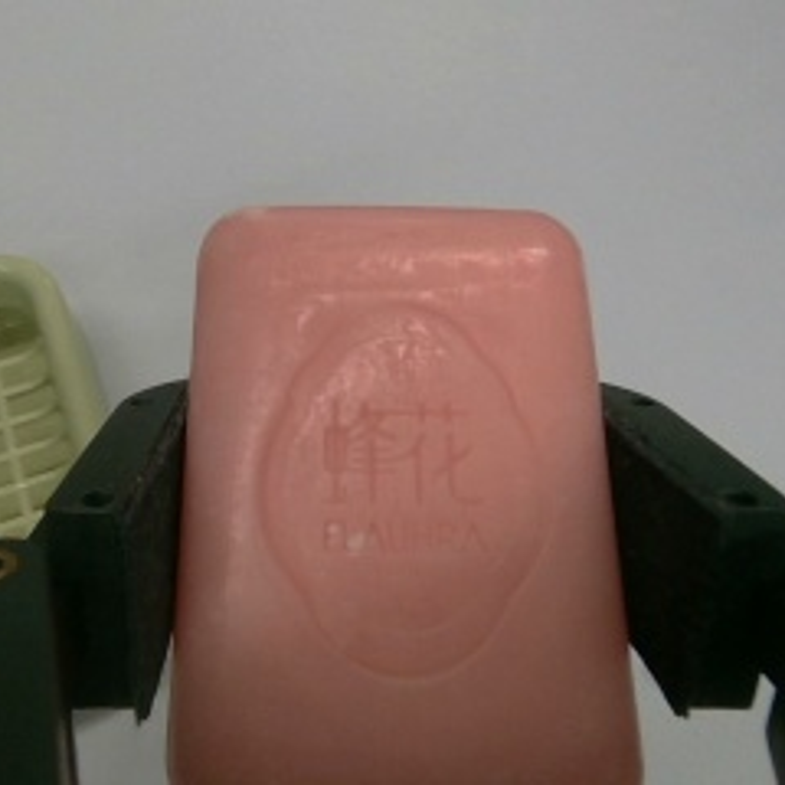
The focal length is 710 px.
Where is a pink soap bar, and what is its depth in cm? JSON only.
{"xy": [400, 655], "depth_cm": 7.4}
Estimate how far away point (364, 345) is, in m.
0.083
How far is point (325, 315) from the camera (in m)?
0.084
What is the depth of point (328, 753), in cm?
7.2
